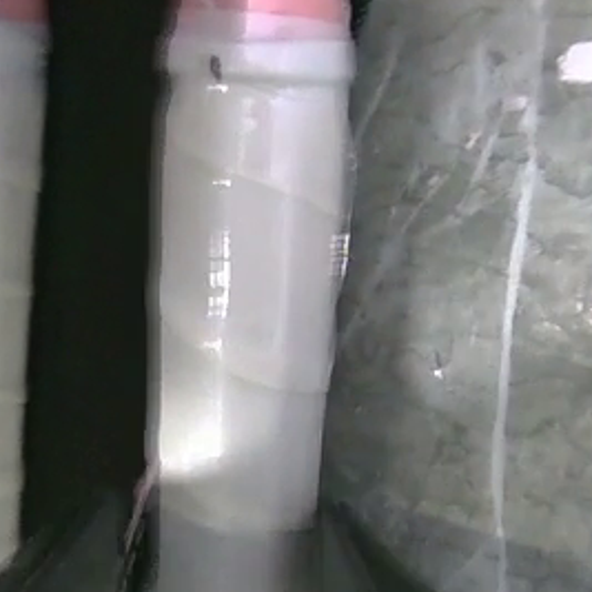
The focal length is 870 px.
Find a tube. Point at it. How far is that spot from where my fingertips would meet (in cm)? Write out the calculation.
Where the fingertips would meet: pixel (216, 516), depth ≈ 14.9 cm
Tube: pixel (258, 52), depth ≈ 10.9 cm
Ahead = object depth - fingertip depth = 10.9 - 14.9 = -4.0 cm
Right of the fingertips ≈ 0.7 cm
Down from the fingertips ≈ -6.3 cm
Straight-line distance = √(ahead² + right² + down²) = √((-4.0)² + 0.7² + (-6.3)²) = 7.5 cm
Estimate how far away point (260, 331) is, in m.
0.120
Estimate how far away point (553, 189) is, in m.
0.112
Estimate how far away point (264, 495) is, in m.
0.129
